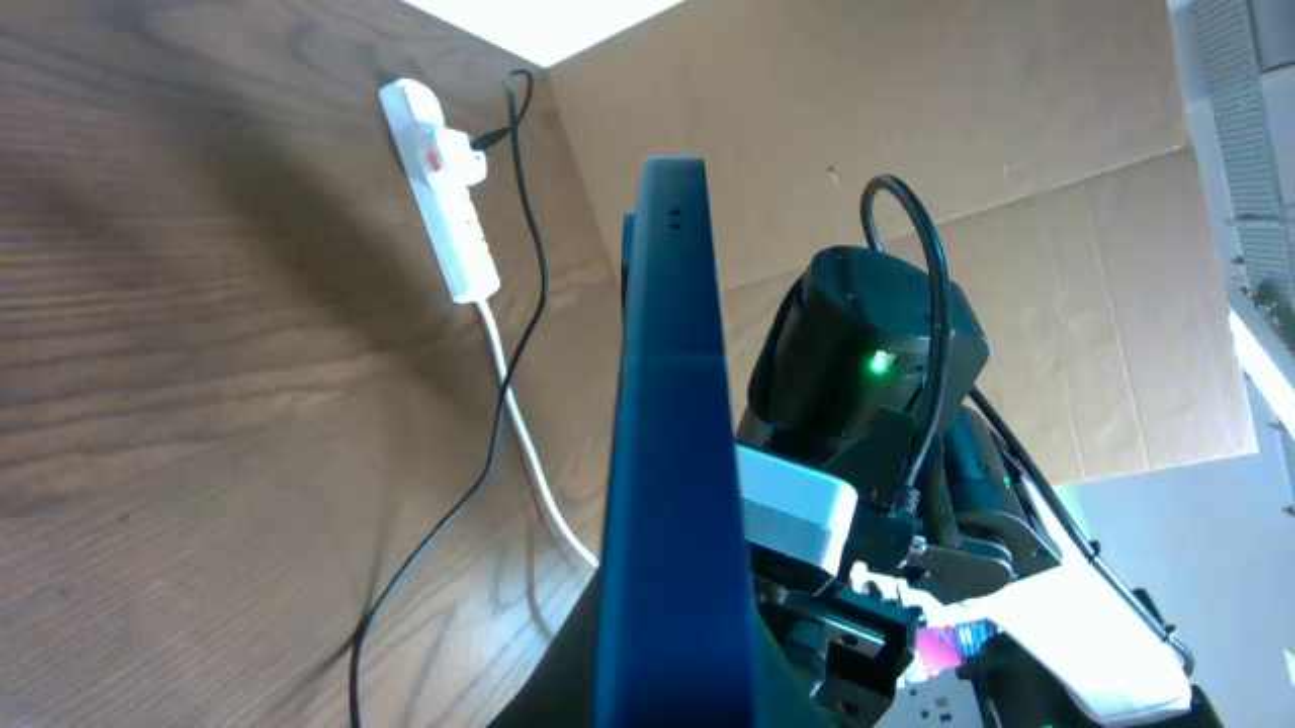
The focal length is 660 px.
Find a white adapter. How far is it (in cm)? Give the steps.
Pixel: (442, 162)
Edge pixels: (414, 82), (491, 291)
Size in the image = √((491 − 414)² + (291 − 82)²) = 223 px
Physical size ≈ 19.9 cm
Distance from the camera = focal length × physical size / size in the image = 660 × 19.9 / 223 = 58.9 cm
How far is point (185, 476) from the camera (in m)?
0.34
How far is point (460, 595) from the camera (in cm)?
51.1
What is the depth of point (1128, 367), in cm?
85.1
